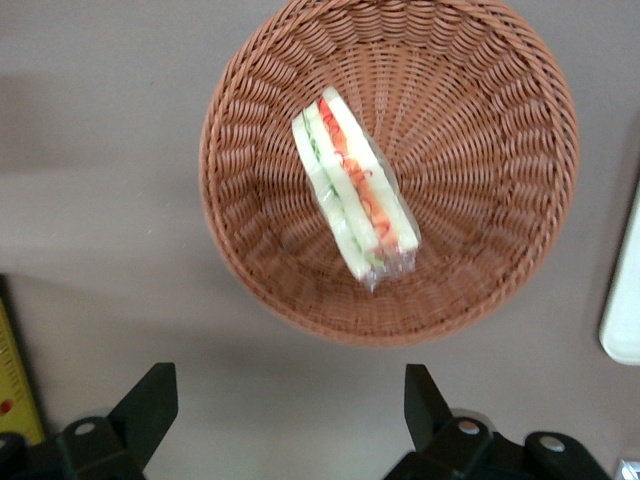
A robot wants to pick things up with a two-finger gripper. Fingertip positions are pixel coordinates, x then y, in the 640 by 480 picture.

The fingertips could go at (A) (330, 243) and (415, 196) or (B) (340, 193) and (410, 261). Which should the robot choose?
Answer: A

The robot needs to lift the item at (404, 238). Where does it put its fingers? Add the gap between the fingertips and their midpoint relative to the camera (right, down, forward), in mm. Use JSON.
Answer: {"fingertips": [[311, 239], [422, 178]], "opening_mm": 86, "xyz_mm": [29, -24, 266]}

